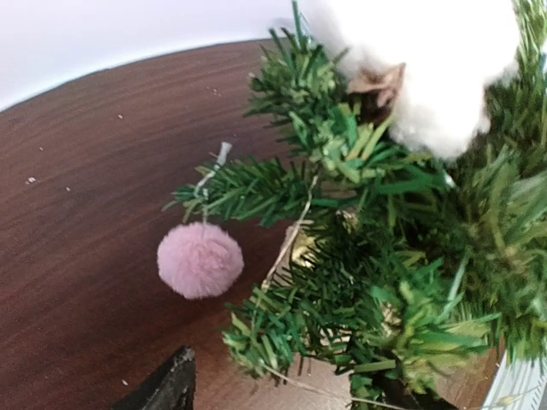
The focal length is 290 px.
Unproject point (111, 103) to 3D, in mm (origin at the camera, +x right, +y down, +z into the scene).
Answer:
(-231, -150, 325)

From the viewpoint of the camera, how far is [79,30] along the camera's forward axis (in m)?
0.302

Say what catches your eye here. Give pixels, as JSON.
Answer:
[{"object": "pink pompom", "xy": [200, 260]}, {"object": "white puff", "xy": [427, 60]}]

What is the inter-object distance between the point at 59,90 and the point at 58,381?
387 millimetres

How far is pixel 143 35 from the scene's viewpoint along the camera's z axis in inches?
15.34

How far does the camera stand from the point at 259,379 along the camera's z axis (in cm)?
20.9

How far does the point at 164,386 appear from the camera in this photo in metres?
0.066

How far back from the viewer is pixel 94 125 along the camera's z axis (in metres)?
0.299

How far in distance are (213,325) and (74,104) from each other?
345 mm

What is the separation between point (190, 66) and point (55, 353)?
0.434 metres

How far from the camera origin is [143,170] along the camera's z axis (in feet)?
0.936

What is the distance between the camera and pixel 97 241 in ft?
0.756

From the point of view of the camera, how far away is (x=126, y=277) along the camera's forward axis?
0.223 m

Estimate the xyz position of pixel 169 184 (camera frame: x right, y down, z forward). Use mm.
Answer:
(-117, -31, 285)

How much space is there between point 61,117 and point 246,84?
0.919ft

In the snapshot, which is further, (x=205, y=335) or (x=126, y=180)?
(x=126, y=180)

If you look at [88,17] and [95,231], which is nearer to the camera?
[95,231]

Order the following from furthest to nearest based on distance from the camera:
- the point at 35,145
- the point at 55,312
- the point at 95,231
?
the point at 35,145 > the point at 95,231 > the point at 55,312
